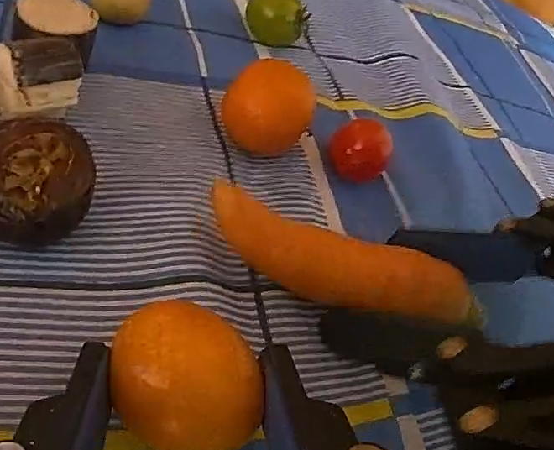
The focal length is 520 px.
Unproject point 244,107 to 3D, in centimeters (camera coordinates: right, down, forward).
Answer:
(-1.2, -4.5, 19.4)

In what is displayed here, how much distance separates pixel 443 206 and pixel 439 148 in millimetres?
46

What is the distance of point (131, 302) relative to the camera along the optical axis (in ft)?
0.48

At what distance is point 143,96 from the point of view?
0.21m

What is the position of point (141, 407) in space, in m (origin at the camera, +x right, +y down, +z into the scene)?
(-0.028, 0.040, 0.103)

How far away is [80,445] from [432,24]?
423mm

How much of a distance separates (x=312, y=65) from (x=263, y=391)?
8.26 inches

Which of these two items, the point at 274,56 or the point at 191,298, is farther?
the point at 274,56

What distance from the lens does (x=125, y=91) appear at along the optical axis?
204 mm

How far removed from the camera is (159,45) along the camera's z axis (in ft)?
0.77

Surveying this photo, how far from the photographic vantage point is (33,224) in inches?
5.19

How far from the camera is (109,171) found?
173 millimetres

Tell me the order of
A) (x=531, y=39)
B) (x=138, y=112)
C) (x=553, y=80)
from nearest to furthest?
(x=138, y=112)
(x=553, y=80)
(x=531, y=39)

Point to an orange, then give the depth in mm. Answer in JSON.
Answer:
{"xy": [185, 380], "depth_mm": 104}

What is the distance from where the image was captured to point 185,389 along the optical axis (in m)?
0.10

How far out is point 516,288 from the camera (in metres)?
0.23

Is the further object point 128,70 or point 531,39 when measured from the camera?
point 531,39

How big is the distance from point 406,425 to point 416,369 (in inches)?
1.35
